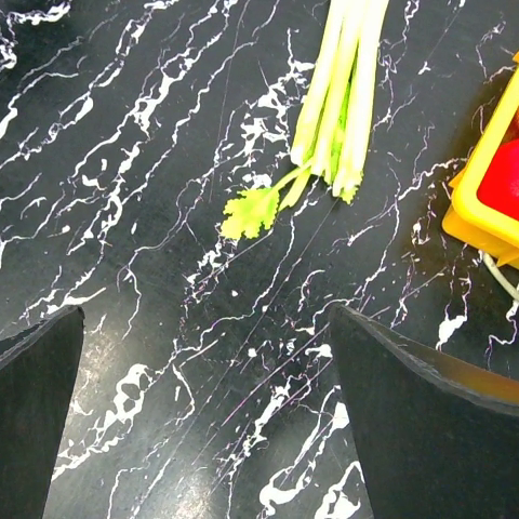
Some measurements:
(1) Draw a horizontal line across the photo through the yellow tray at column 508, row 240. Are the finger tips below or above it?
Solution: Below
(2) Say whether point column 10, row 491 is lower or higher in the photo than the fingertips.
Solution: Lower
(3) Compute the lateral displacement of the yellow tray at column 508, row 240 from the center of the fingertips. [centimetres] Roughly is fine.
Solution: Right: 21 cm
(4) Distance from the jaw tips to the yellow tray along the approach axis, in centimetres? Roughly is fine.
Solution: 12 cm
